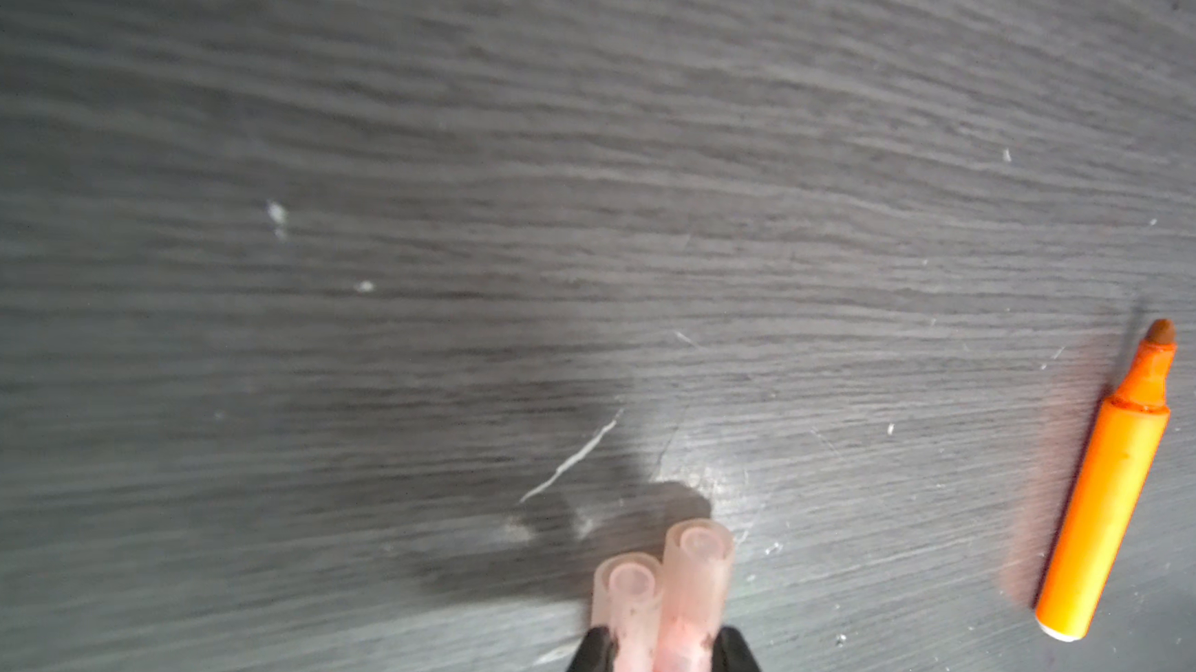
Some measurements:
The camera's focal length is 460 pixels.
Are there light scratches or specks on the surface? Yes, several
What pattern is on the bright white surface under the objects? The surface is dark grey, with a wood-grain pattern
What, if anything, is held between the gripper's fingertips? Nothing, it's empty
